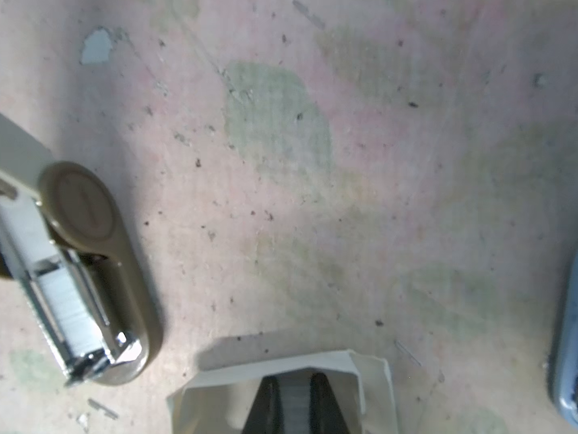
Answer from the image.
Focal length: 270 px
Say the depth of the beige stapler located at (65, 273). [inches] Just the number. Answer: 3.1
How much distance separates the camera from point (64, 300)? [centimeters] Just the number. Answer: 7.9
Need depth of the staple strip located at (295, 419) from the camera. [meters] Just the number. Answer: 0.084
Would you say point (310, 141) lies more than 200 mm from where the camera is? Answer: no
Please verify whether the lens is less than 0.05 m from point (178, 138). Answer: no
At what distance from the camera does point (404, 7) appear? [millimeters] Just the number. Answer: 91
